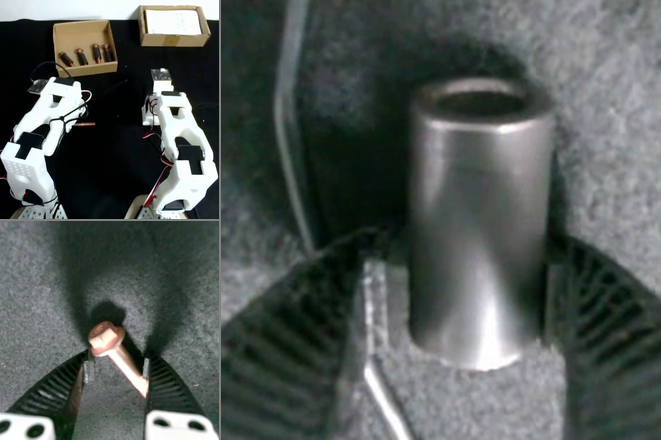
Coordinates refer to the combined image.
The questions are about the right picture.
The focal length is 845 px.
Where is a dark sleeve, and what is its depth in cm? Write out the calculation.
Pixel: (477, 211)
Edge pixels: (408, 223), (548, 223)
Span in the image = 548 − 408 = 140 px
Actual span ≈ 2.1 cm
Depth = focal length × actual span / span in the image = 845 × 2.1 / 140 = 12.7 cm
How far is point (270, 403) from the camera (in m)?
0.091
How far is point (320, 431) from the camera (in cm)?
8.8
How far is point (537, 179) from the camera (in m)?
0.122
